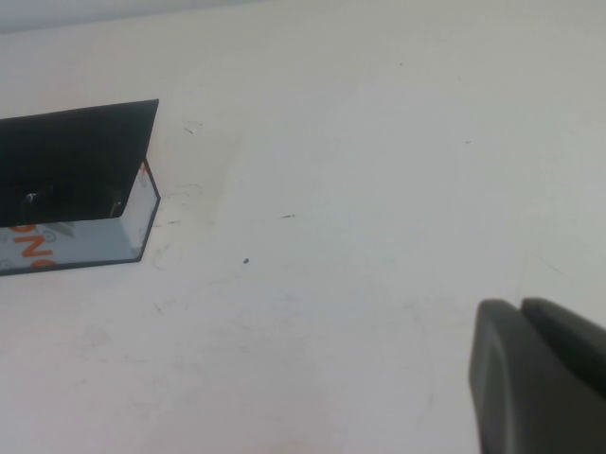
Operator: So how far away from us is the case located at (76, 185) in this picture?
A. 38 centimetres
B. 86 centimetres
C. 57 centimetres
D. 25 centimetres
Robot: A
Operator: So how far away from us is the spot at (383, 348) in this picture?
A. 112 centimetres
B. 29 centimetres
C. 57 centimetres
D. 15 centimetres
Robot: B
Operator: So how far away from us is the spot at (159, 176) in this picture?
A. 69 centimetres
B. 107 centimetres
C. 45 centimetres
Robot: C
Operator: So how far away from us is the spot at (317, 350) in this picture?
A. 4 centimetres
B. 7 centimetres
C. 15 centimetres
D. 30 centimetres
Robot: D
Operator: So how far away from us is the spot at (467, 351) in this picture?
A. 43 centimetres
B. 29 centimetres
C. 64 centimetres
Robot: B
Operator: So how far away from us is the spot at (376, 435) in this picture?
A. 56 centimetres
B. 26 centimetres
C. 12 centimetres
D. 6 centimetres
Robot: B
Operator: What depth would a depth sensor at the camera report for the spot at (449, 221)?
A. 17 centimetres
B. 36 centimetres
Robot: B
